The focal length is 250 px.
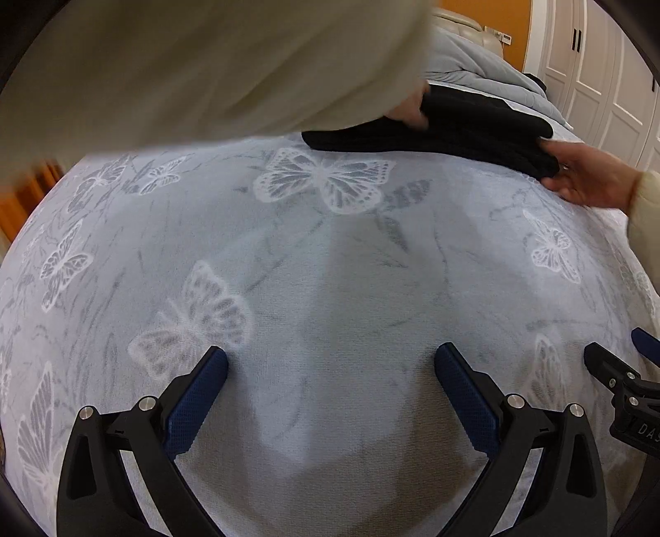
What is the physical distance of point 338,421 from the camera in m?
0.09

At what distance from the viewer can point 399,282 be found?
127 millimetres

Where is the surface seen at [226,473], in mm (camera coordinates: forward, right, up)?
(73, -42, -78)

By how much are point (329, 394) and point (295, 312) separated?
1.63 inches

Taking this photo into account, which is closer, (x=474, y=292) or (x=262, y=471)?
(x=262, y=471)

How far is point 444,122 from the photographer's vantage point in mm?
197

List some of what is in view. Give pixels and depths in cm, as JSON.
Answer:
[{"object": "butterfly blanket", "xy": [330, 269], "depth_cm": 13.3}]

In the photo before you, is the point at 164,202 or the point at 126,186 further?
the point at 126,186

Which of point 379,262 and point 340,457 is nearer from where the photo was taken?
point 340,457

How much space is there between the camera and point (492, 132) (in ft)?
0.62

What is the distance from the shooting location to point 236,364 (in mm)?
103

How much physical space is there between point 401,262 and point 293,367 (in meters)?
0.08

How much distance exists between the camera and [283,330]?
11.3 cm

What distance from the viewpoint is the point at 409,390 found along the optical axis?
9.6 cm

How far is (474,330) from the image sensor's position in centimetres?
11.0

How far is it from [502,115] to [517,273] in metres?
0.20

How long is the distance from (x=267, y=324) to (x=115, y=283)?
0.12 m

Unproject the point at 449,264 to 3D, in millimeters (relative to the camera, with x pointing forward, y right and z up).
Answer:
(134, 67, 7)
